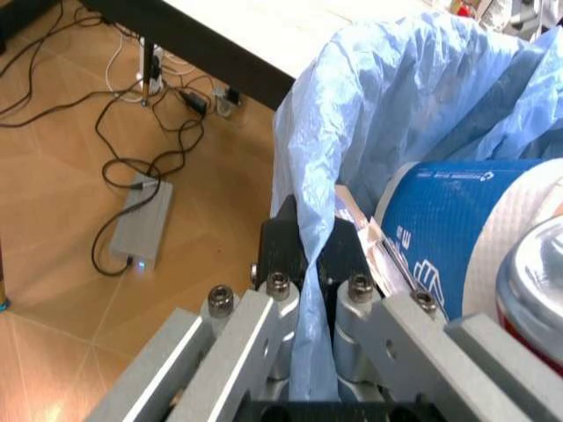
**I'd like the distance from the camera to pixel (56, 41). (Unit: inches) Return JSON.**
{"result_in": 48}

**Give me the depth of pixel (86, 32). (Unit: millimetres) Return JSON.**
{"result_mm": 1322}

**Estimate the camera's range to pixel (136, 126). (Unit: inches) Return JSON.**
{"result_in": 46}

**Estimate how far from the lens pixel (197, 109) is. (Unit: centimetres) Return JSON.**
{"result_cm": 134}

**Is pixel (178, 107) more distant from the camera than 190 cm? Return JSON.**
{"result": false}

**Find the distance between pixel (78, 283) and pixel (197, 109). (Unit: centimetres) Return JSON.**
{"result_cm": 76}

